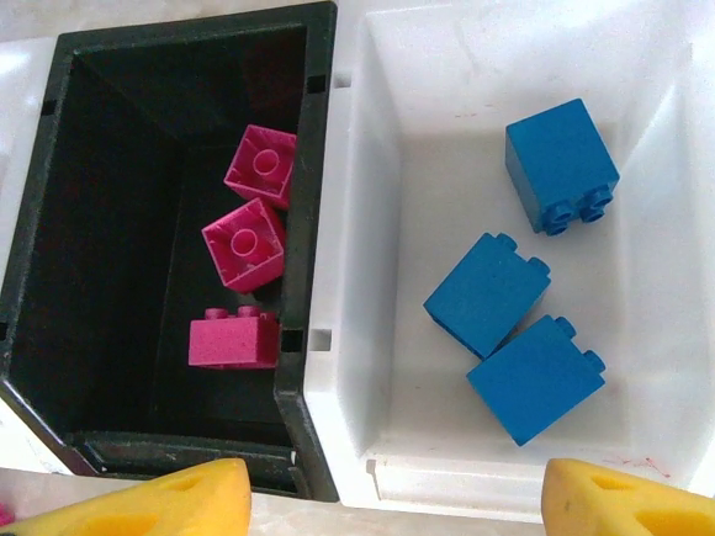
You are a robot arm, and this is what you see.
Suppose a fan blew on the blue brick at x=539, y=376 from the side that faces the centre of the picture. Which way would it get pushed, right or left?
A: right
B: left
A
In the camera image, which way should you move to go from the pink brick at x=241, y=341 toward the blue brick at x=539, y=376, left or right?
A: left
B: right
B
